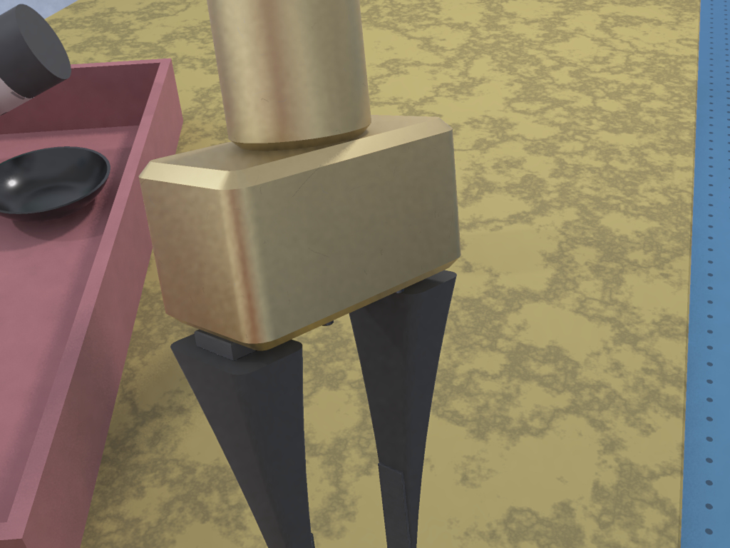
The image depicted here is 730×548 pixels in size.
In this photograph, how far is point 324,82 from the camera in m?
0.244

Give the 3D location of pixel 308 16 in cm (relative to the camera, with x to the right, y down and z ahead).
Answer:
(-1.7, -7.6, 23.7)

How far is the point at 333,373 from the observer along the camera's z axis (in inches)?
22.93

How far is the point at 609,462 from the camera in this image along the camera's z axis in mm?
510

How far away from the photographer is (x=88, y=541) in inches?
18.81

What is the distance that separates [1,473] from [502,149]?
558 mm

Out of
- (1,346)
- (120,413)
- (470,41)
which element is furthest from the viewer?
(470,41)

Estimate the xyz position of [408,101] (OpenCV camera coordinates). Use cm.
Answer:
(5.1, -20.1, 93.2)

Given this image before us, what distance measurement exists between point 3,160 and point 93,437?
17.93 inches

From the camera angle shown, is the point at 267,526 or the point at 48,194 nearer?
the point at 267,526

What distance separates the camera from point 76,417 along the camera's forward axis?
48.5 centimetres

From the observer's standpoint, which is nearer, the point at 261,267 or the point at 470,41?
the point at 261,267

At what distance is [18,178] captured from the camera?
791 mm

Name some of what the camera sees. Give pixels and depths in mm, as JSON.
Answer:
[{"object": "bowl", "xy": [50, 183], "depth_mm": 800}]

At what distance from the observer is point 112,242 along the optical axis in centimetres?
59.3

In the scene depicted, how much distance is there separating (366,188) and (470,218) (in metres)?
0.489

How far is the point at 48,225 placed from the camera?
2.451ft

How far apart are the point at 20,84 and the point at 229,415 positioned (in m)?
0.590
